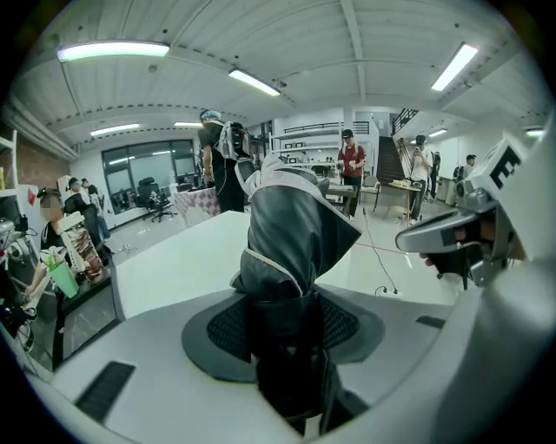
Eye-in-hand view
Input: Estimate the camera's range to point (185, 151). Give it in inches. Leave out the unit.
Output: 152.9
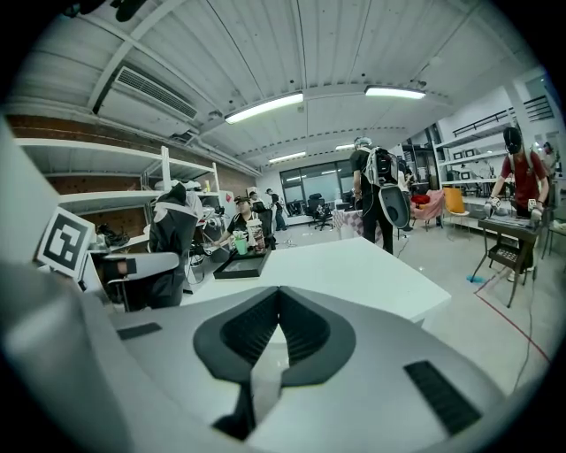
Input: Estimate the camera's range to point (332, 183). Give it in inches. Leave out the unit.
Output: 185.4
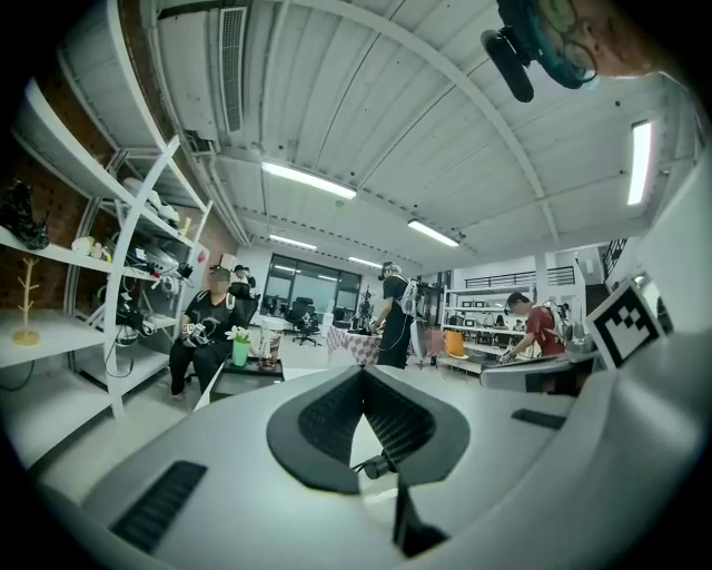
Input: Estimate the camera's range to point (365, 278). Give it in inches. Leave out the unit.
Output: 201.3
